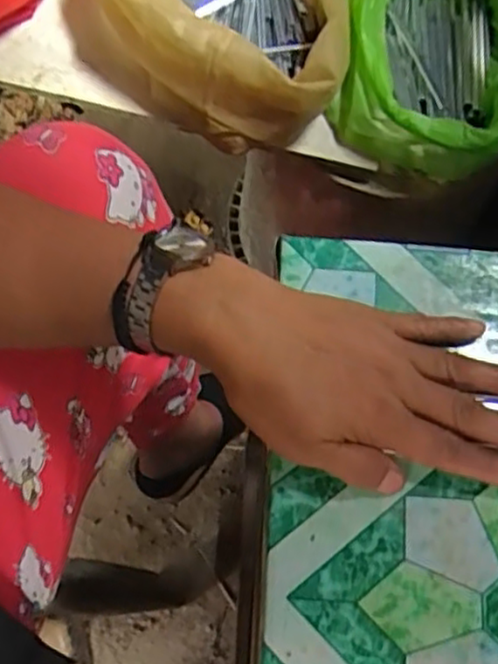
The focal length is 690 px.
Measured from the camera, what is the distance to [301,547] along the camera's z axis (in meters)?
0.343

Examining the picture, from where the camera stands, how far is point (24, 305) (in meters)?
0.349

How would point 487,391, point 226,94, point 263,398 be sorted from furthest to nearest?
point 226,94
point 487,391
point 263,398

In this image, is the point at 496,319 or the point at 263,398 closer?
the point at 263,398

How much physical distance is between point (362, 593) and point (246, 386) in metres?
0.120

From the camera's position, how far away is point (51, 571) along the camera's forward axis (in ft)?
1.529

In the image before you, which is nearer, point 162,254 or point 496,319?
point 162,254

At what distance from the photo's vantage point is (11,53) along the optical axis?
61.4 centimetres

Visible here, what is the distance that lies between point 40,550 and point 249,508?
1.461 feet

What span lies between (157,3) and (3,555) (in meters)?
0.415

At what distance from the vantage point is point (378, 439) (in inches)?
13.37

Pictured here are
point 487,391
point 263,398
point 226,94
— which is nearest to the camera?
point 263,398

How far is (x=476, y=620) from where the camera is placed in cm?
33.5

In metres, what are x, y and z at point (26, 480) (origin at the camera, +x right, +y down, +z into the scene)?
(-0.141, 0.095, 0.430)

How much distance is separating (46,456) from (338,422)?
210 millimetres

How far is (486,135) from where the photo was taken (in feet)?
1.785

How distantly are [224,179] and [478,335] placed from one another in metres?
0.620

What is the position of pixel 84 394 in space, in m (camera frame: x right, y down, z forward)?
(-0.108, 0.042, 0.448)

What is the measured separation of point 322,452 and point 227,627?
2.110 ft

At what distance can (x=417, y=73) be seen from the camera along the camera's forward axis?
0.627m

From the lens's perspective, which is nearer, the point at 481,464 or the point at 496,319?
the point at 481,464

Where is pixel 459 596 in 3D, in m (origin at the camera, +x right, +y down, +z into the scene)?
(0.105, 0.132, 0.338)

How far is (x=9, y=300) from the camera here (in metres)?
0.349
